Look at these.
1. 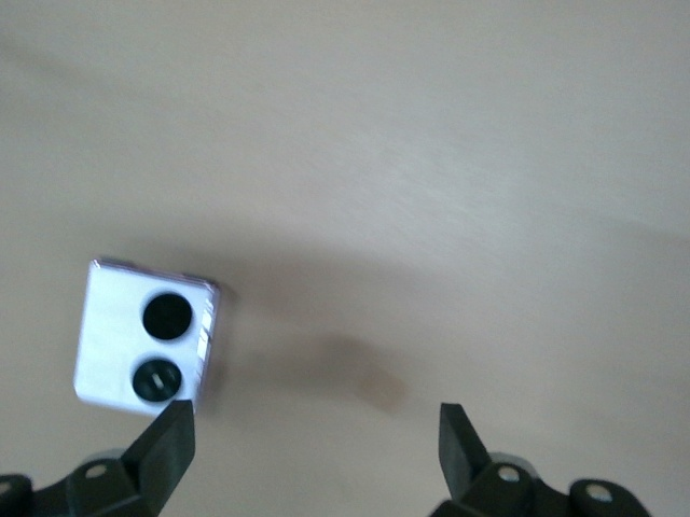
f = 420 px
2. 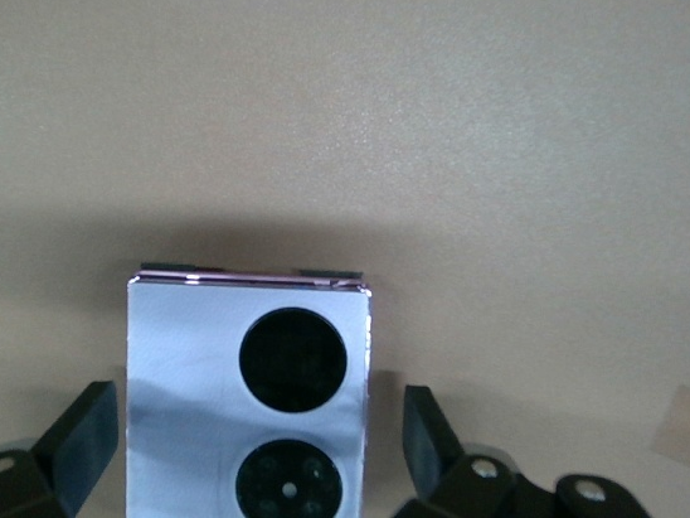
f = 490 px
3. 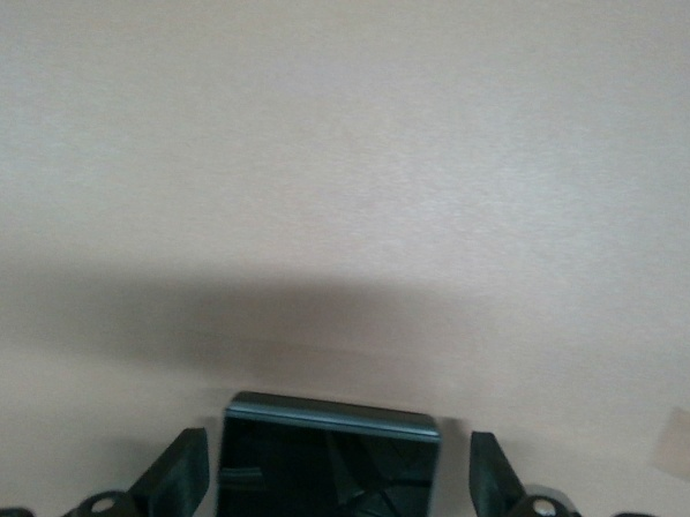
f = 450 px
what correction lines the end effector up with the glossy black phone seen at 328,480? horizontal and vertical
0.4 cm left / 0.6 cm down
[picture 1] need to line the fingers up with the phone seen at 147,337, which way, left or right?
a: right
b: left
b: left
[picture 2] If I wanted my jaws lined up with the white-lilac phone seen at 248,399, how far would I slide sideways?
0.3 cm left
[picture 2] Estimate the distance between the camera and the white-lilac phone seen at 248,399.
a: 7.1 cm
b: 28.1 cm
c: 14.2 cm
c: 14.2 cm
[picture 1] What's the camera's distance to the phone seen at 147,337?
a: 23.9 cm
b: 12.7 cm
a: 23.9 cm
